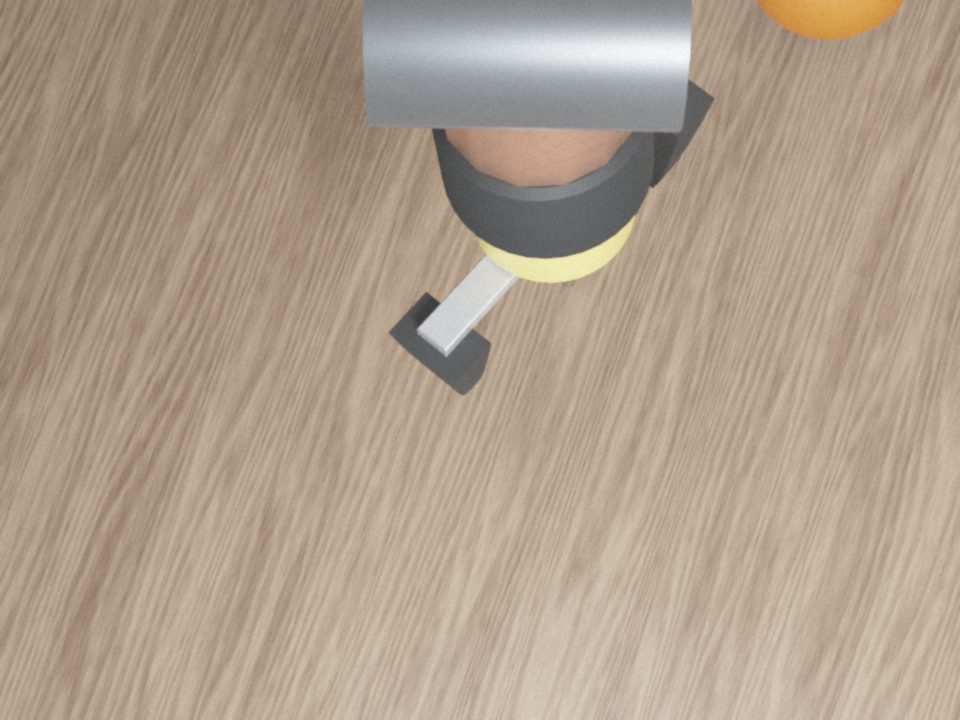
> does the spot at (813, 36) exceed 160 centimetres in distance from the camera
no
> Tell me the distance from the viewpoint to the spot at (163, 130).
The depth is 114.2 centimetres.
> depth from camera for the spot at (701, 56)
Approximately 114.6 centimetres.
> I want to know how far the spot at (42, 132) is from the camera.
It's 114.2 centimetres away.
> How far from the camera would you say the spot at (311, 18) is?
The camera is 115.0 centimetres from the spot at (311, 18).
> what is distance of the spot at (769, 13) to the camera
Roughly 111.6 centimetres.
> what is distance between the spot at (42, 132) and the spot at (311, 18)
Straight line: 12.5 centimetres.
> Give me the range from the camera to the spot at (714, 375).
Its depth is about 112.1 centimetres.
